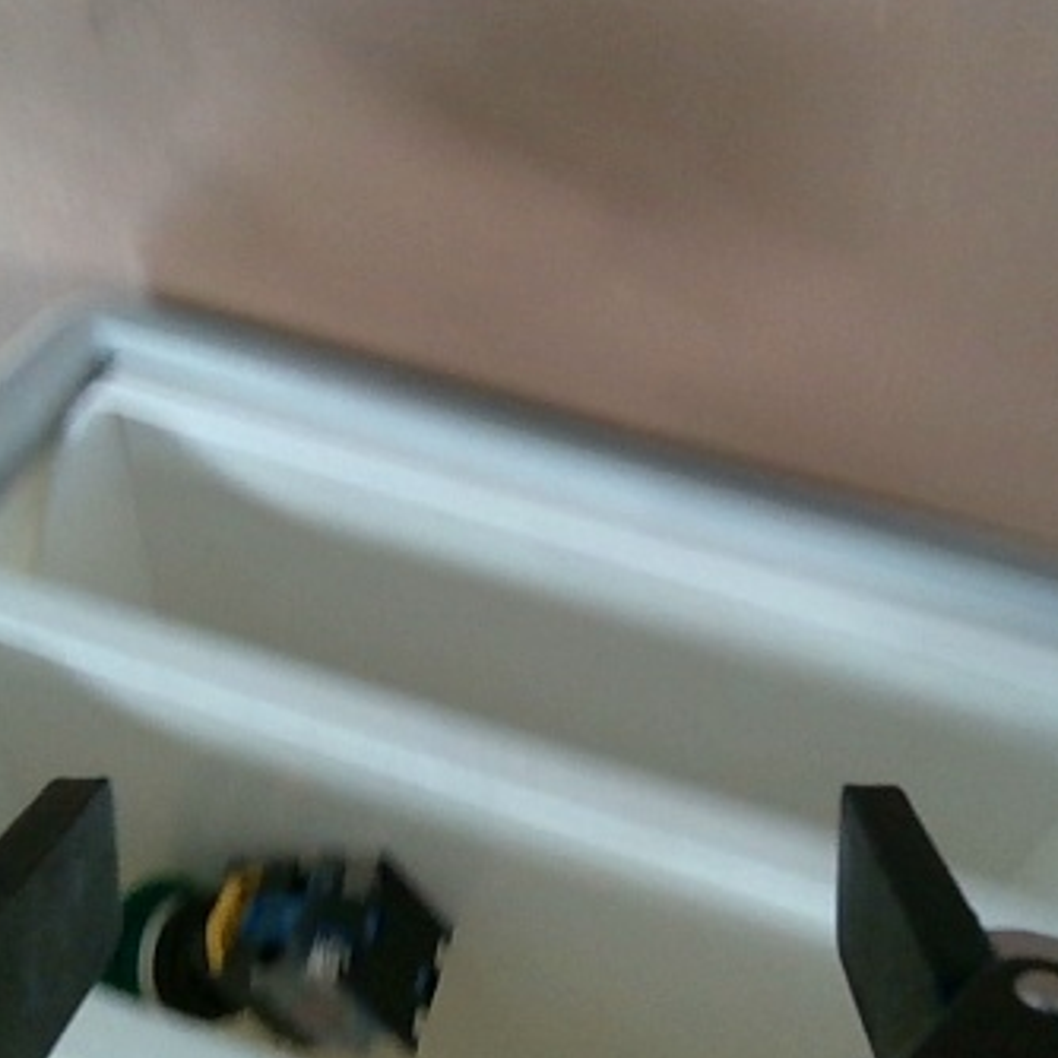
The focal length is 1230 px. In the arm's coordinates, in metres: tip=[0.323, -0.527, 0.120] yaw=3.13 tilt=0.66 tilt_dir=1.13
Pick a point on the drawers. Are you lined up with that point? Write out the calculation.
Drawers: at (578, 565)
Going straight down, the gripper lands at: (690, 312)
Offset right in the image ≈ -0.018 m
Offset up in the image ≈ -0.063 m
Image right, in the arm's axes = (cos(yaw), sin(yaw)) = (cos(3.13), sin(3.13)) = (-1.000, 0.012)
Image up, in the arm's axes = (-sin(yaw), cos(yaw)) = (-0.012, -1.000)
Move = offset right × image right + offset up × image up = -0.018 × (-1.000, 0.012) + (-0.063) × (-0.012, -1.000) = (0.019, 0.063) m
Goal = tip + move = (0.323, -0.527) + (0.019, 0.063) = (0.342, -0.464) m
Length of the move = √(0.019² + 0.063²) = 0.066 m
Lined up (within 0.02 m)? 0.066 ≥ 0.02, so no
